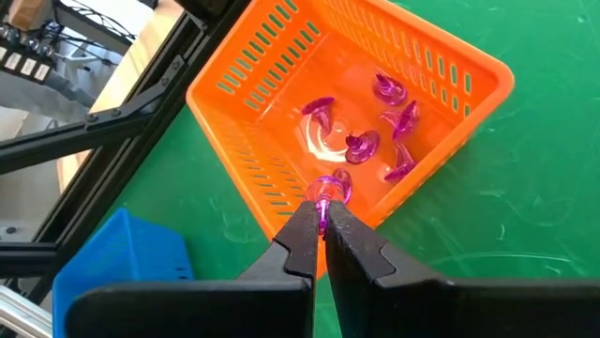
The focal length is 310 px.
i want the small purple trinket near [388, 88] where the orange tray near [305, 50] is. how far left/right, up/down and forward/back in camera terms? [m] left: 0.049, then up: 0.038, then forward: 0.039
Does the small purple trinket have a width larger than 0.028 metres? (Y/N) N
